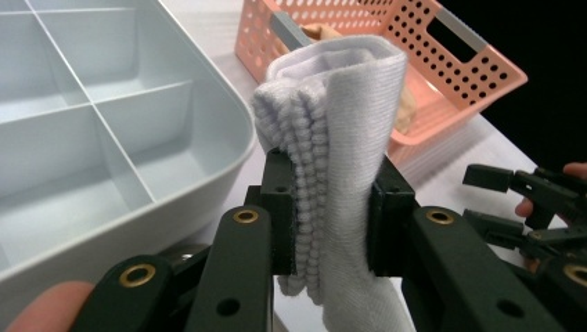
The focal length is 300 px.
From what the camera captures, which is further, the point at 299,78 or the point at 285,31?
the point at 285,31

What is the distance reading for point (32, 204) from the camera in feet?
0.550

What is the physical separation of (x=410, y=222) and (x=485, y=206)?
0.312 m

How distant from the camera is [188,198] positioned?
0.132 meters

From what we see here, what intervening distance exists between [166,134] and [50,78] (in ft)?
0.295

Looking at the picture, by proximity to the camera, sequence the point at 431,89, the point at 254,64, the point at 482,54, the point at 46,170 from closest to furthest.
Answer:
the point at 46,170 < the point at 254,64 < the point at 482,54 < the point at 431,89

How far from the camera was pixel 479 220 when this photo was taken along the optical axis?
23.1 centimetres

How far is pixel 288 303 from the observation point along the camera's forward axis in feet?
0.621

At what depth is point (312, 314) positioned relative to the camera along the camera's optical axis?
191 millimetres

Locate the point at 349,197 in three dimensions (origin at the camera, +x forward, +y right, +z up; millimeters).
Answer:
(84, 16, -9)

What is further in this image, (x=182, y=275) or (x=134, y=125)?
(x=134, y=125)

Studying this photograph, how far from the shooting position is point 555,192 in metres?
0.256

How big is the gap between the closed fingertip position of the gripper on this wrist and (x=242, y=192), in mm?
121

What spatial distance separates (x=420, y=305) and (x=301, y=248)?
3.8 cm

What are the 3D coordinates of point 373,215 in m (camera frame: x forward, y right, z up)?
(0.081, 0.022, -0.014)

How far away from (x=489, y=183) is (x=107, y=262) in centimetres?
32.3

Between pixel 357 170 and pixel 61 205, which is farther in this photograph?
pixel 61 205

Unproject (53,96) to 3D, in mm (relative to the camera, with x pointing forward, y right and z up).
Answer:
(211, -170, 49)

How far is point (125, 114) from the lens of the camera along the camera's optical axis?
0.175 m

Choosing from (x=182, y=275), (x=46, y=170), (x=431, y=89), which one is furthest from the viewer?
(x=431, y=89)

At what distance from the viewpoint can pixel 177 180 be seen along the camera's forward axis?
0.682 feet

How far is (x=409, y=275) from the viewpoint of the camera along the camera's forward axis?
7.3 cm

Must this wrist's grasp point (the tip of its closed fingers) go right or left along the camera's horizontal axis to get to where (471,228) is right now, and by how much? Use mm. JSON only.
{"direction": "right", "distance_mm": 29}

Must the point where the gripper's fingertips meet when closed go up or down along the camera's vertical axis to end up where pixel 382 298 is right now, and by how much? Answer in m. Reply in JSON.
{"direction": "down", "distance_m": 0.032}

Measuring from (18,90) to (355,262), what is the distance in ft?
0.812

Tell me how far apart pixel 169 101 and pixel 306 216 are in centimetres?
14.0

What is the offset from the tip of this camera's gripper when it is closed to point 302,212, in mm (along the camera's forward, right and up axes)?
(-19, -7, -8)
